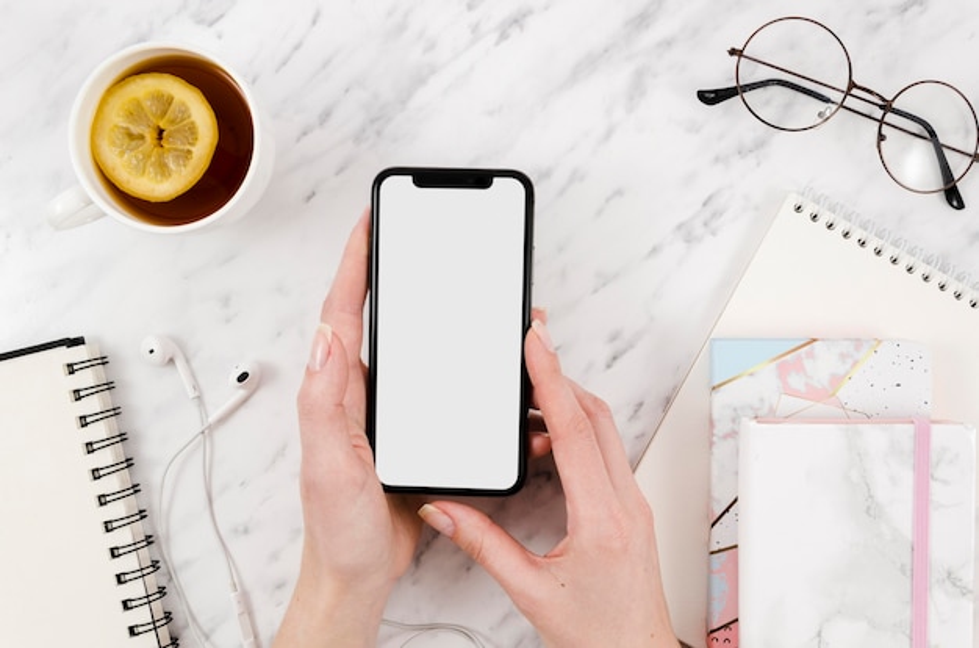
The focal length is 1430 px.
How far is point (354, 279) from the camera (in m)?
0.622
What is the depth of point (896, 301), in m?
0.661
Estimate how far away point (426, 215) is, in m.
0.626
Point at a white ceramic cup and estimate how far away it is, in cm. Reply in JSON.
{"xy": [100, 188], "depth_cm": 60.9}
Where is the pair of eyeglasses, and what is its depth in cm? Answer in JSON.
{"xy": [826, 88], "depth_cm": 66.8}
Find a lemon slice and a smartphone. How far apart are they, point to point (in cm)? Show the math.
Lemon slice: at (154, 135), depth ≈ 60.5 cm
Smartphone: at (449, 331), depth ≈ 62.5 cm
Difference across the image ≈ 15.0 cm
Depth difference = 62.5 − 60.5 = 2.0 cm
Total distance = √(difference across the image² + depth difference²) = √(15.0² + 2.0²) = 15.1 cm
